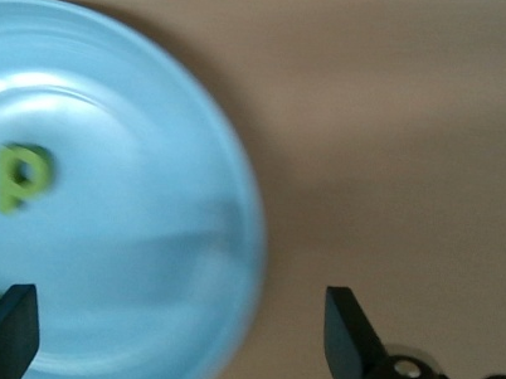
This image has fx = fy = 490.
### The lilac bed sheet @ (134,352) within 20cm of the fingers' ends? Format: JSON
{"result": null}

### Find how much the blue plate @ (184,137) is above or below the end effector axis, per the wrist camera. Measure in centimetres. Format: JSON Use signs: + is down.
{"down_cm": -5.4}

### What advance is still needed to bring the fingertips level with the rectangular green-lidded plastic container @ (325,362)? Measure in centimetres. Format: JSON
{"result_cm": null}

